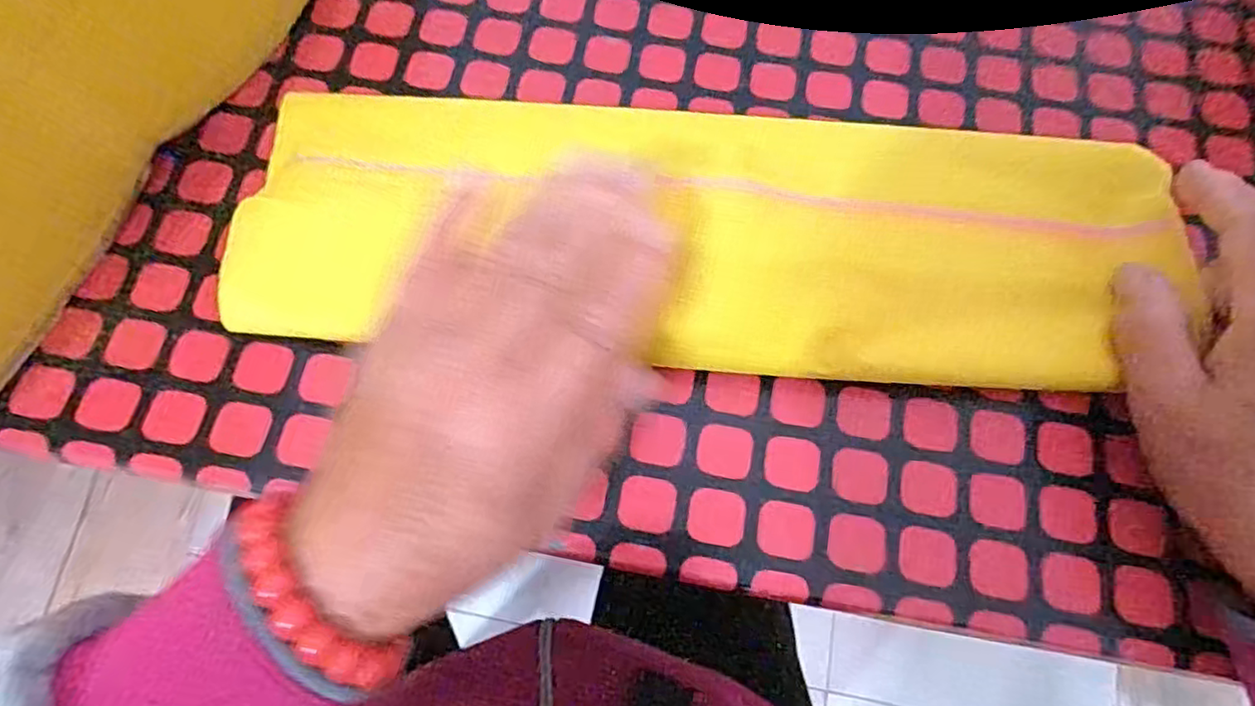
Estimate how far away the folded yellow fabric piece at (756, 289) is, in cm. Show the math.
Endpoints: (236, 214), (1194, 276)
Real span ≈ 37.1 cm
Span in pixels = sqrt((1194 - 236)^2 + (276 - 214)^2) = 960 px
Focal length ≈ 660 px
Distance = focal length * real span / span in pixels = 660 * 37.1 / 960 = 25.5 cm
